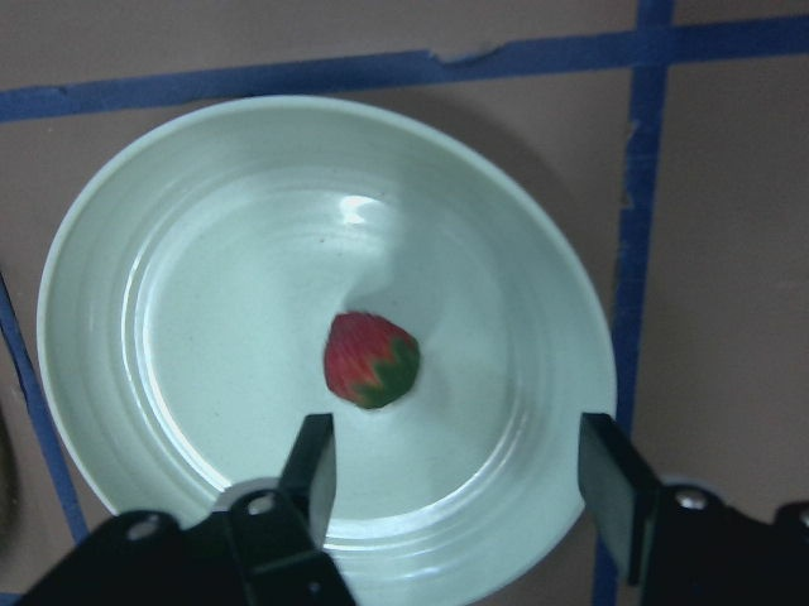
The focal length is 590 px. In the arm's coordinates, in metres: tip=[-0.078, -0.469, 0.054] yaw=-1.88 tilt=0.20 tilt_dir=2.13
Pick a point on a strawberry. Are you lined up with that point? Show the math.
Strawberry: pixel (372, 356)
Going straight down, the gripper lands at: (469, 361)
Error right in the image: about -0.032 m
Error up in the image: about 0.008 m
Image right, in the arm's axes = (cos(yaw), sin(yaw)) = (cos(-1.88), sin(-1.88)) = (-0.304, -0.953)
Image up, in the arm's axes = (-sin(yaw), cos(yaw)) = (0.953, -0.304)
Move = error right * image right + error up * image up = -0.032 * (-0.304, -0.953) + 0.008 * (0.953, -0.304) = (0.017, 0.028) m
Target = tip + move = (-0.078, -0.469) + (0.017, 0.028) = (-0.061, -0.441) m
Length of the move = sqrt(0.017^2 + 0.028^2) = 0.033 m
Lined up (within 0.02 m)? 0.033 >= 0.02, so no
